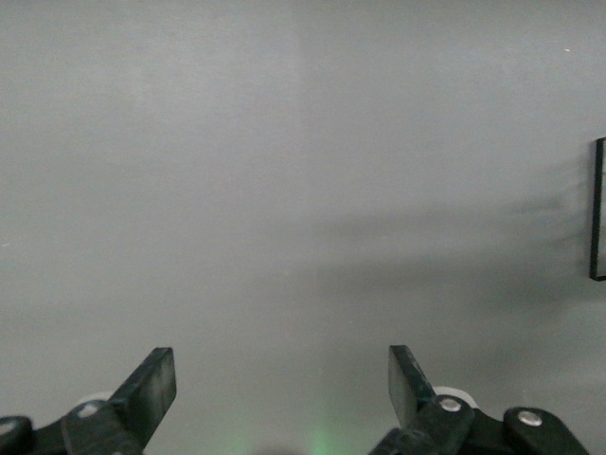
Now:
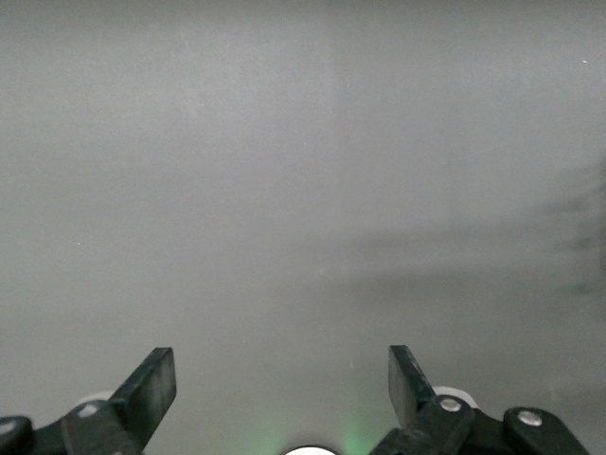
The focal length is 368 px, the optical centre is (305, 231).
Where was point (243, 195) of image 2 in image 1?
[199, 190]
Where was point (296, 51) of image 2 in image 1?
[257, 27]
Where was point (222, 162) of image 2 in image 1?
[174, 153]
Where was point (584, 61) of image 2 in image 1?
[566, 49]
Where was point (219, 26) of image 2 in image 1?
out of view
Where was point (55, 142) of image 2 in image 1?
out of view
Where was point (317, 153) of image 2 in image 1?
[281, 143]
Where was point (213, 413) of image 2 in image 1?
[170, 427]
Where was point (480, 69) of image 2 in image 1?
[459, 55]
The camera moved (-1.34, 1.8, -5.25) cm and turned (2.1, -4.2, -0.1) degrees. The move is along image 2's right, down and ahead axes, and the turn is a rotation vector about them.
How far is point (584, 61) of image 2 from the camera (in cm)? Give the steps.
Match in image 1: (566, 49)
Lens distortion: small
Corrected for the turn = (566, 49) rotated by (-2.1, 4.2, 0.1) degrees = (604, 56)
Disparity in x = 604 − 584 = 20 px
Pixels from centre = 604 − 305 = 299 px
Depth = (focal length × move right − pixels from centre × move ahead) ÷ disparity = (368 × (-1.34) − 299 × (-5.25)) ÷ 20 = (-493.12 − (-1569.75)) ÷ 20 = 1076.63 ÷ 20 = 53.8 cm
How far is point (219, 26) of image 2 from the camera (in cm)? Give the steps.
Match in image 1: out of view, so can't triangulate
Depth by eye ≈ 52.4 cm
